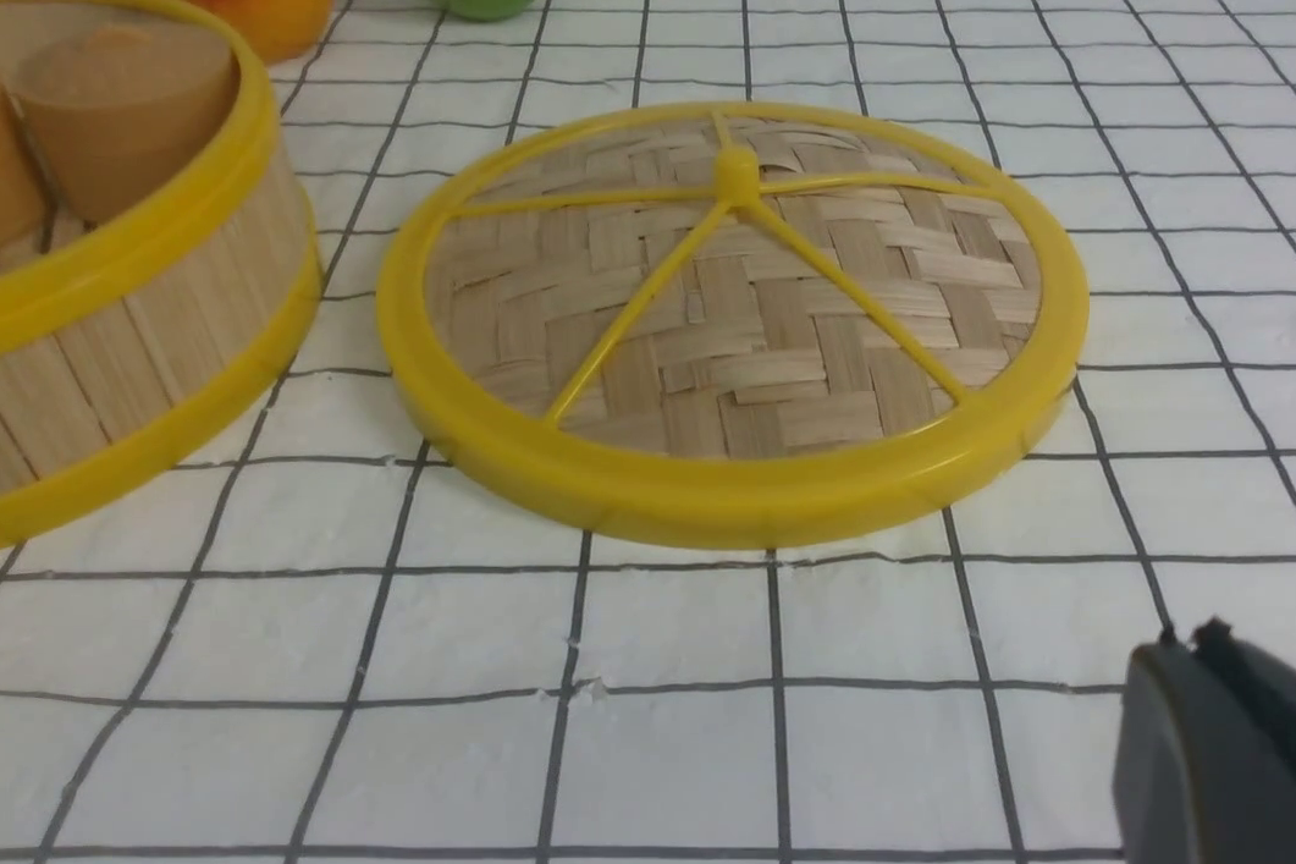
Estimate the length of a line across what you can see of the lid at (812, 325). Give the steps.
Real size ≈ 20.8 cm
Opposite edges: (378, 325), (1086, 325)
Size in the image = 1086 - 378 = 708 px
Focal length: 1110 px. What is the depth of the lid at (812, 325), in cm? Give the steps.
Depth = focal length * real size / size in the image = 1110 * 20.8 / 708 = 32.6 cm
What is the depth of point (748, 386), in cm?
29.7
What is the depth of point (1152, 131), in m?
0.45
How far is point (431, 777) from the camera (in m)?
0.24
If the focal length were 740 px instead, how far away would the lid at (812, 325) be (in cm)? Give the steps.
Depth = focal length * real size / size in the image = 740 * 20.8 / 708 = 21.7 cm
